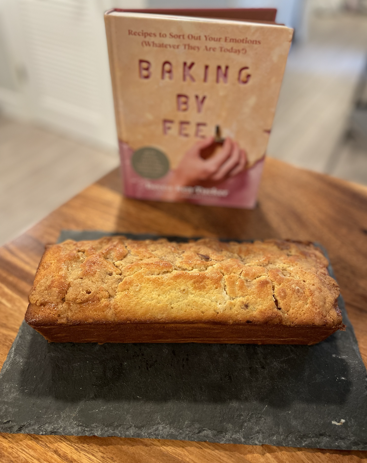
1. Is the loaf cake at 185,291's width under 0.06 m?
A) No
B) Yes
A
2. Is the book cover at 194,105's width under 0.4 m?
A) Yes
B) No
A
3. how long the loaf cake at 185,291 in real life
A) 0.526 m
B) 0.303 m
B
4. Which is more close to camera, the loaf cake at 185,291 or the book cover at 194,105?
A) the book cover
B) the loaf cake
B
